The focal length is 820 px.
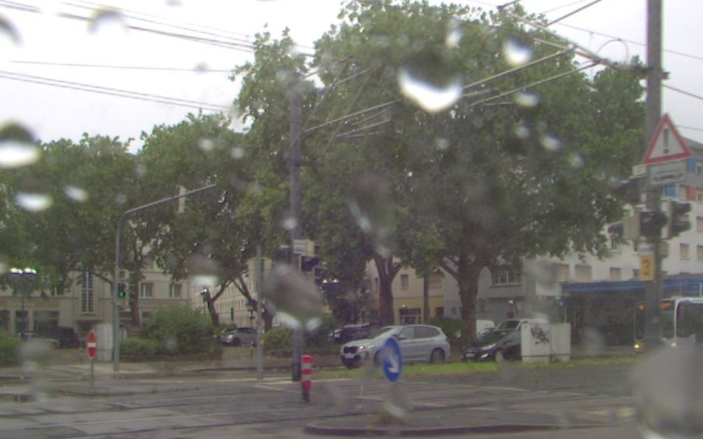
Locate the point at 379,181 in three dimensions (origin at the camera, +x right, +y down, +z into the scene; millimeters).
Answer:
(1478, -1924, 45139)

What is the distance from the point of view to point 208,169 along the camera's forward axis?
6473 centimetres

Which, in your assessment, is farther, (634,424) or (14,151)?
(14,151)

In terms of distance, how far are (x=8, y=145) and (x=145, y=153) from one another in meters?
12.8

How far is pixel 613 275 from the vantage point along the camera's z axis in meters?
75.3

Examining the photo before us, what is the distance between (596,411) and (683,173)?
3.77 m

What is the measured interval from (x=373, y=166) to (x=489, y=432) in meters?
38.3

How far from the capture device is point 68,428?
10970 millimetres

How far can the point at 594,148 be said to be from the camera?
43.7 m

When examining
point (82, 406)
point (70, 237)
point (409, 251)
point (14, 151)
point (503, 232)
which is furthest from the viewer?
point (70, 237)

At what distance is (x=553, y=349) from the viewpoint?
93.6 feet

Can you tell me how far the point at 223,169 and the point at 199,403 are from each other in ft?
162

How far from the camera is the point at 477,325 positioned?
5800cm

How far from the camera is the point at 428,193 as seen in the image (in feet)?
143

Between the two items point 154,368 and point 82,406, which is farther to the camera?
point 154,368

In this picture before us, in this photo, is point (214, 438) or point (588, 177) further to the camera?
point (588, 177)

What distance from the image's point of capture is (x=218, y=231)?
6328cm

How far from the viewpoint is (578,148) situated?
154ft

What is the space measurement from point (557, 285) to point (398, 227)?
30.3 m

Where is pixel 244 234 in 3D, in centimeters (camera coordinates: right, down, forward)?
(-864, 122, 6602)

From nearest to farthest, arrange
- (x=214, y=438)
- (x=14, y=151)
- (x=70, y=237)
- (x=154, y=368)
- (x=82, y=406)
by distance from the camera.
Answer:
1. (x=214, y=438)
2. (x=82, y=406)
3. (x=154, y=368)
4. (x=14, y=151)
5. (x=70, y=237)

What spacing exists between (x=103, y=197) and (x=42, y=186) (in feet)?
14.5

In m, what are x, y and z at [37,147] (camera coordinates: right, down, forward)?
(-23.13, -5.04, 60.47)
